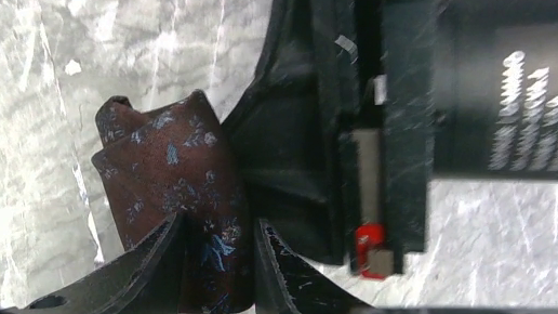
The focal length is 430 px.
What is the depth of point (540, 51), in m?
0.09
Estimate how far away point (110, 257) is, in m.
0.19
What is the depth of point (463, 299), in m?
0.28
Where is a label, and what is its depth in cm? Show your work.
Location: (537, 126)
Edge pixels: (535, 27), (535, 172)
Size in the image = 172 - 27 = 145 px
True size ≈ 3.5 cm
Depth = focal length · true size / size in the image = 430 · 3.5 / 145 = 10.4 cm
